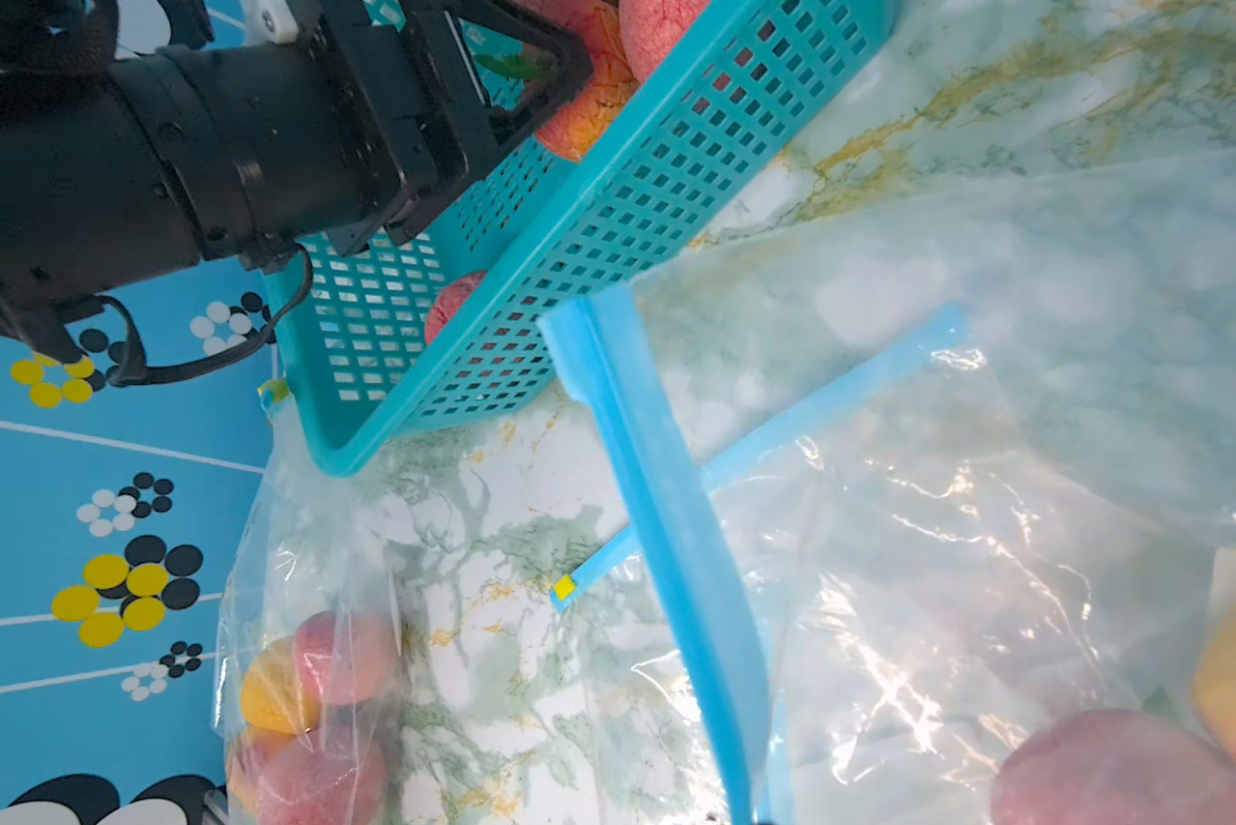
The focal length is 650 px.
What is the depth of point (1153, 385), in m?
0.221
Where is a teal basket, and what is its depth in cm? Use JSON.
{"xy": [560, 228], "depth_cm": 23.2}
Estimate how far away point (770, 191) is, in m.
0.301
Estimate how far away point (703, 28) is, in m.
0.199
